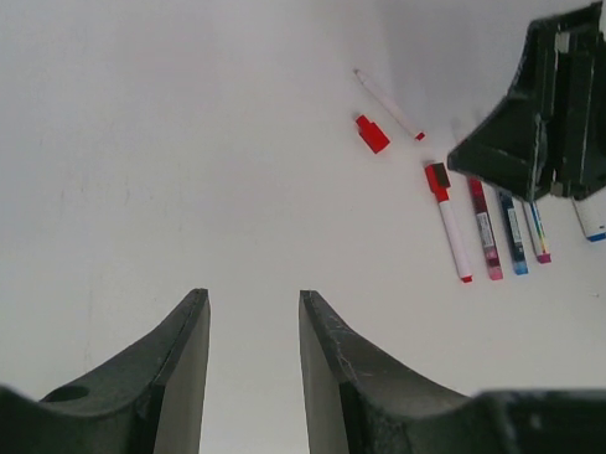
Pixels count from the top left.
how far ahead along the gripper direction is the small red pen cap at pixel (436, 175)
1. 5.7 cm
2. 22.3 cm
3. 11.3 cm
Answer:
2.
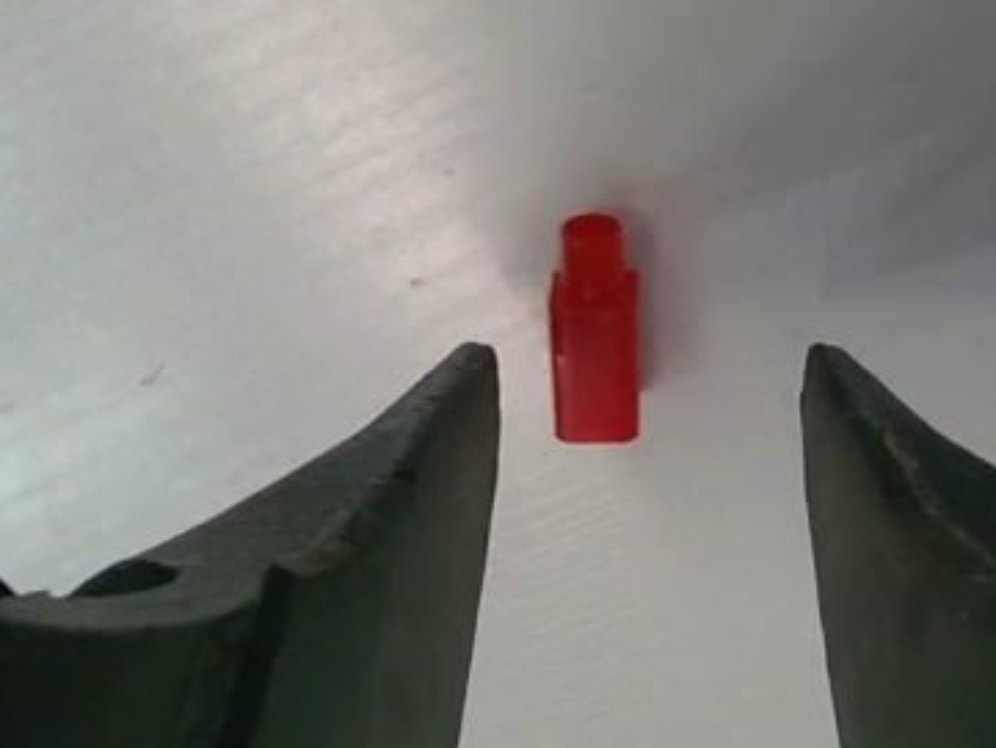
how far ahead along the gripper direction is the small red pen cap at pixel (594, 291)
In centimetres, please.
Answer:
0.9 cm
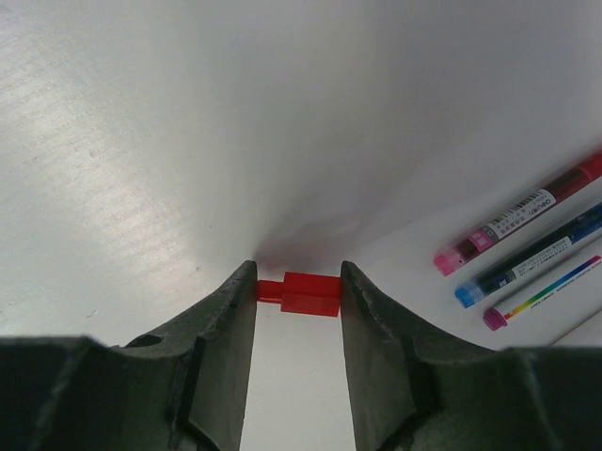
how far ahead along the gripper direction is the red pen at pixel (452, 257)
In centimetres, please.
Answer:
1.2 cm
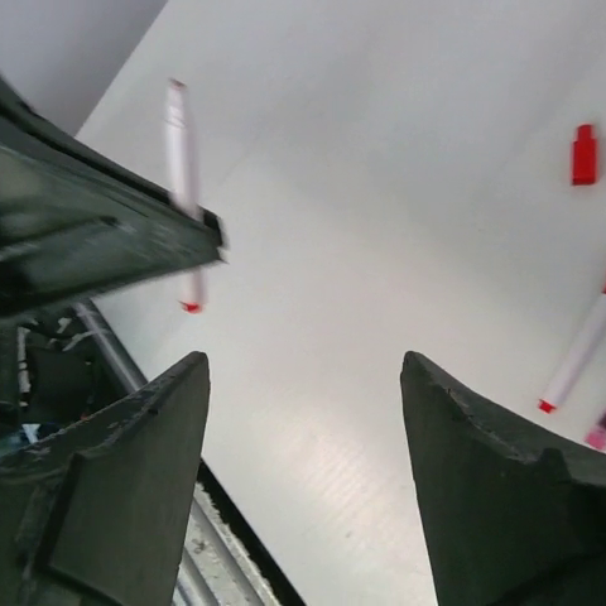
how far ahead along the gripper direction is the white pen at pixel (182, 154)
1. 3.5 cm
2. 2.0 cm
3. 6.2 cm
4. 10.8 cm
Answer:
3.
